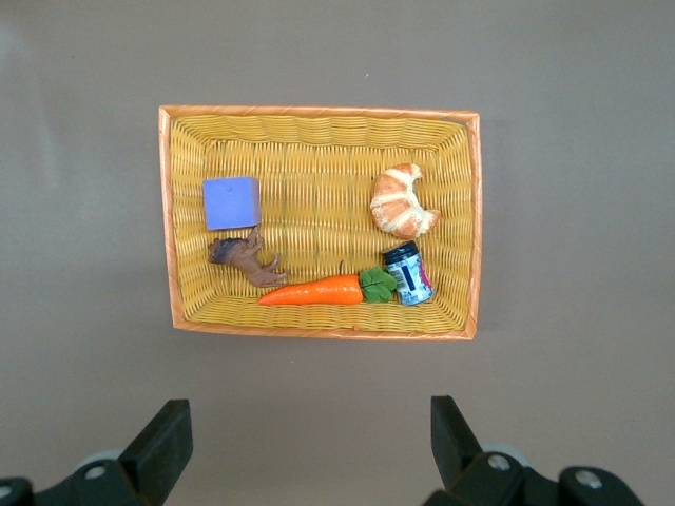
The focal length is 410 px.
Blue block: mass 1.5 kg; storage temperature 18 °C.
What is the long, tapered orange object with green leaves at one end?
It is a carrot, which appears to be an imitation one.
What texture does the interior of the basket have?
A woven wicker texture
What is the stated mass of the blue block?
1.5 kg
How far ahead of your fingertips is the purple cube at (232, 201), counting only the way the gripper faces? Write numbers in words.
thirty-five centimetres
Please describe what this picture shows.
A rectangular wicker basket on a plain grey surface holds several small items, including a croissant and a carrot, with two dark gripper fingers visible at the lower edge.
